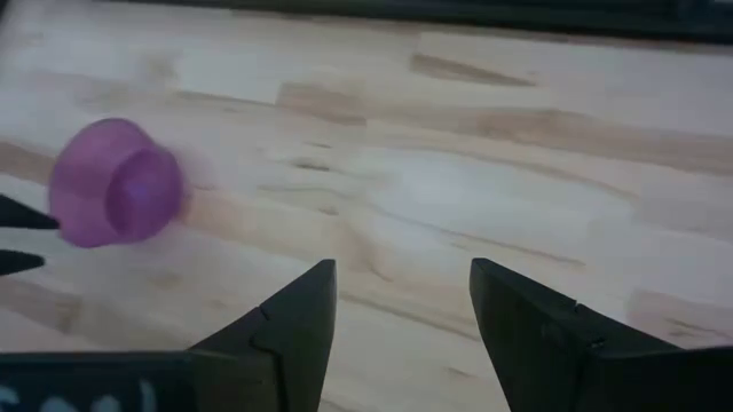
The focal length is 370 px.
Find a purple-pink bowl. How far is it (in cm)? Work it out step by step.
Pixel: (108, 166)
Edges: (50, 188), (179, 174)
Apparent size = √((179 - 50)² + (188 - 174)²) = 130 px
Physical size ≈ 12.0 cm
Distance = focal length · physical size / apparent size = 370 · 12.0 / 130 = 34.2 cm
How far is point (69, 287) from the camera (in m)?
0.36
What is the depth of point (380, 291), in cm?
28.9
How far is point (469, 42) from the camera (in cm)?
31.4
